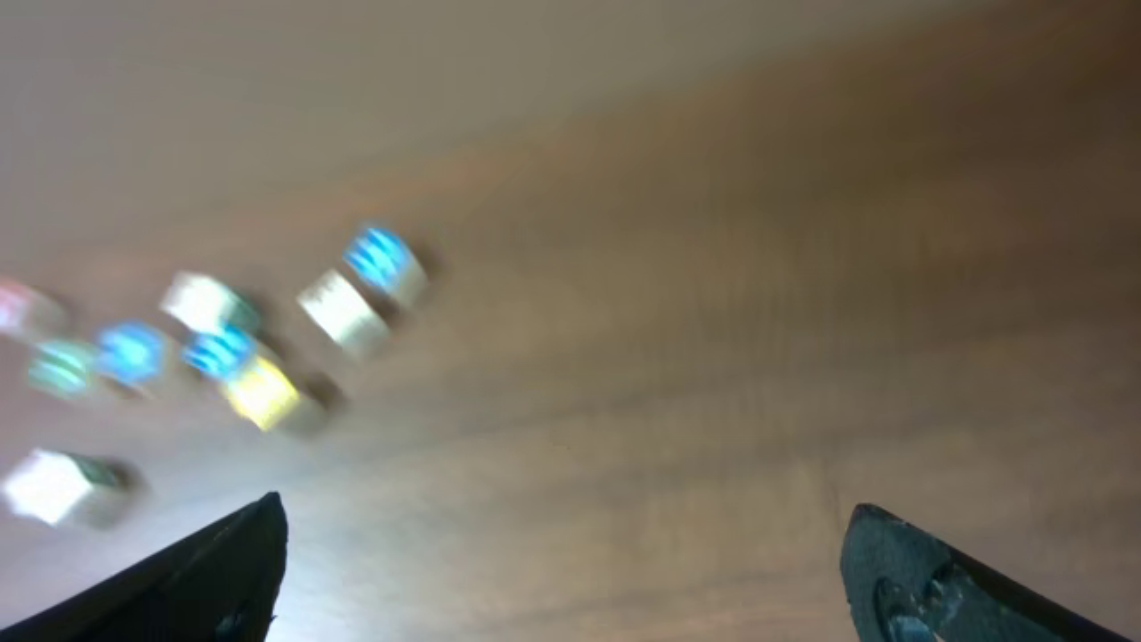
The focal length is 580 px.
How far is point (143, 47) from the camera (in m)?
0.338
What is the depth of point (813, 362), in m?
0.326
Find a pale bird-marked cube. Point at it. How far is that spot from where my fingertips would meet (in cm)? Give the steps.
Where the fingertips would meet: at (563, 531), depth ≈ 9.5 cm
Pale bird-marked cube: at (334, 304), depth ≈ 36.4 cm
Ahead = object depth − fingertip depth = 36.4 − 9.5 = 26.9 cm
Right of the fingertips ≈ -14.5 cm
Down from the fingertips ≈ -4.5 cm
Distance = √(ahead² + right² + down²) = √(26.9² + (-14.5)² + (-4.5)²) = 30.9 cm
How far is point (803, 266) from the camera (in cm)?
35.5
